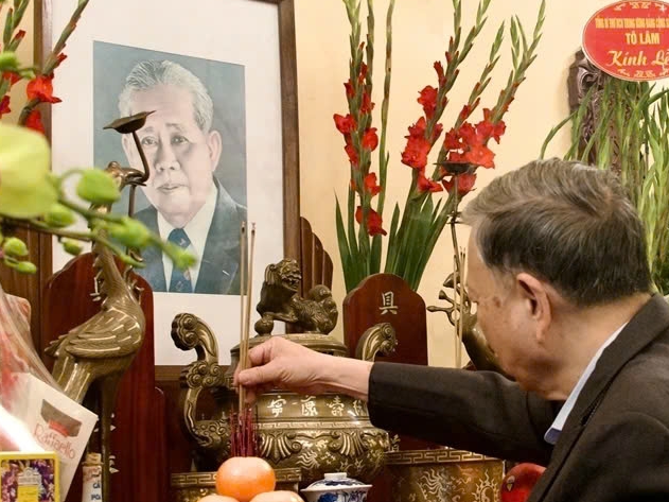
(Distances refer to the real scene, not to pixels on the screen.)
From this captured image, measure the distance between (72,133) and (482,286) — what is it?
2.53 feet

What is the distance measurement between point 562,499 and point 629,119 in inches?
65.8

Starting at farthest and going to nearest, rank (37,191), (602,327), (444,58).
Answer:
(444,58), (602,327), (37,191)

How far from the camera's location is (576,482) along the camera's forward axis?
1.16 m

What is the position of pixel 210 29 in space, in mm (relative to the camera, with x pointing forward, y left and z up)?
(2054, 220, 391)

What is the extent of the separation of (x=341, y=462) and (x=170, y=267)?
1.70 ft

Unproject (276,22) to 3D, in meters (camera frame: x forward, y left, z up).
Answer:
(2.15, 0.11, 0.42)

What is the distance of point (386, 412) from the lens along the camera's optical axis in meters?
1.61

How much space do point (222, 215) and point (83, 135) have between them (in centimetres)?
29

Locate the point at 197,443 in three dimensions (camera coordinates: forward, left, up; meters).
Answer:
(1.55, 0.19, -0.26)

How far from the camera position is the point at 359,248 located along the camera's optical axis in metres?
2.10

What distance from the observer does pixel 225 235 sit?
2.00 m

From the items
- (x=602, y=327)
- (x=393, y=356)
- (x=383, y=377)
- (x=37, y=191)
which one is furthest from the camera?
(x=393, y=356)

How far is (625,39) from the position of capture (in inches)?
105

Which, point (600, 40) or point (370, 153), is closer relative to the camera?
point (370, 153)

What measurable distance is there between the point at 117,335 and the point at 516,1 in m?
1.57

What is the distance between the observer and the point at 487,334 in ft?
4.74

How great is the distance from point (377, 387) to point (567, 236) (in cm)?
39

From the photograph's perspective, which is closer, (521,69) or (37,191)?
(37,191)

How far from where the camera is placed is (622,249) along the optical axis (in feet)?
4.42

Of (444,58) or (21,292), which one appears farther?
(444,58)

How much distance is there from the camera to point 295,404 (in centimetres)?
156

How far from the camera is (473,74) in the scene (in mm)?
2501
